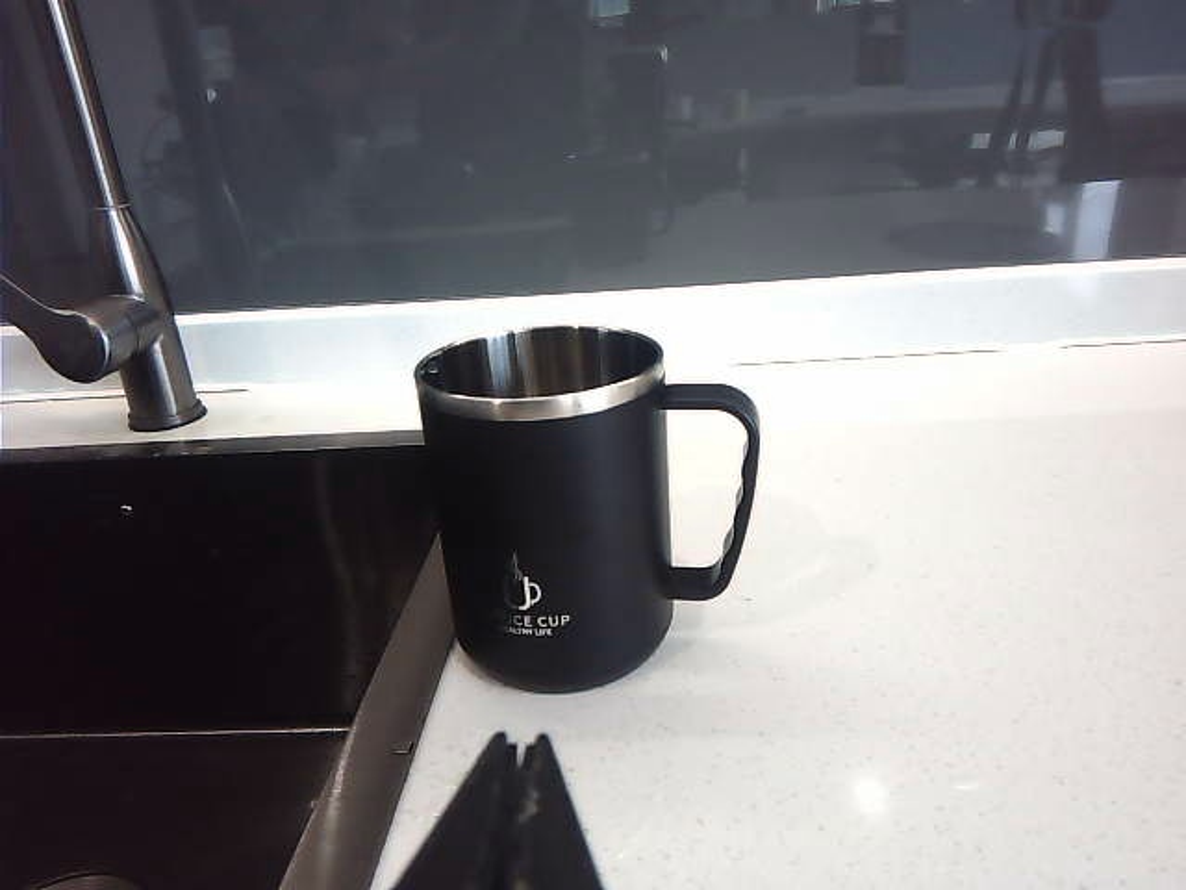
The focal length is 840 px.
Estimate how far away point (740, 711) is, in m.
0.277
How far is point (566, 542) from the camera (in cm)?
26.4
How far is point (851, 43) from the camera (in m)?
0.546
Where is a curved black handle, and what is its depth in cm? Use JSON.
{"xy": [706, 583], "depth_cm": 29.9}
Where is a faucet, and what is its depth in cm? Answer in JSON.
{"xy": [121, 332], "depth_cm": 50.9}
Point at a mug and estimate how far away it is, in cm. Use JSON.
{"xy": [545, 418], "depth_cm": 24.6}
